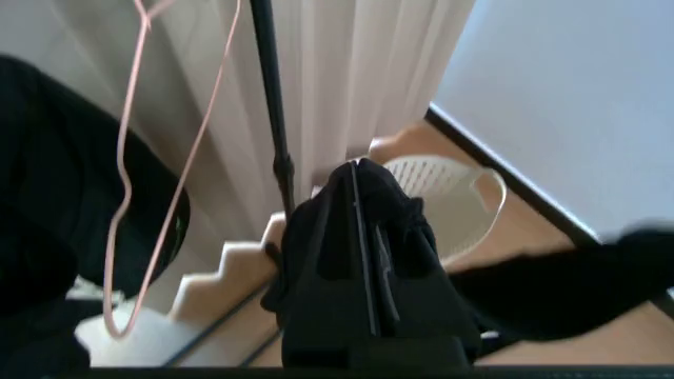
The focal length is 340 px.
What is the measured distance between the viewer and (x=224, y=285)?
1290mm

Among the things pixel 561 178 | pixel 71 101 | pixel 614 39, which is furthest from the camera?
pixel 561 178

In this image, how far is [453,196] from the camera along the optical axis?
4.279ft

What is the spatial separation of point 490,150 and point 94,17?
148.7cm

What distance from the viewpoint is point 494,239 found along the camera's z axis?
56.77 inches

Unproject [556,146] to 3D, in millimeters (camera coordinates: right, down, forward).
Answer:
(827, -158, 1301)

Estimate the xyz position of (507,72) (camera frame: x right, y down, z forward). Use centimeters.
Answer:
(62.8, -43.2, 127.7)

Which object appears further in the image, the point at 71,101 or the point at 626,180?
the point at 626,180

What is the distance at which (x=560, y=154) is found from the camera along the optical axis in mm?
1303

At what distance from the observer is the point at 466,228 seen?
124.6cm

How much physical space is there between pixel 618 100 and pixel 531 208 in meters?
0.593

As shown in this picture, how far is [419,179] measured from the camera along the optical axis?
4.381 feet

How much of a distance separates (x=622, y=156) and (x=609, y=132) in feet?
0.315

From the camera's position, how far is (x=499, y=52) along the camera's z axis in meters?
1.255

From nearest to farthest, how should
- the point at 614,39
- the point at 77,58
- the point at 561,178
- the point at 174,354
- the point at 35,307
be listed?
the point at 35,307
the point at 77,58
the point at 614,39
the point at 174,354
the point at 561,178

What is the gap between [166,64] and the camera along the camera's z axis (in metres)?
0.568

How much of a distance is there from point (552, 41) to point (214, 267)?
1.365 meters

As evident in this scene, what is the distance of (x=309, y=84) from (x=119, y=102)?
47.5cm

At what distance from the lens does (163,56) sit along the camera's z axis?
554 mm

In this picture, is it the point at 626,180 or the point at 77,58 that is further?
the point at 626,180

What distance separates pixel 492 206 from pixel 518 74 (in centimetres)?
50.7

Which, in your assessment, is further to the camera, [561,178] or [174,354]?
[561,178]

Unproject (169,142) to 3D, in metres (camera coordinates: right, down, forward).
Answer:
(-0.356, -0.098, 0.729)
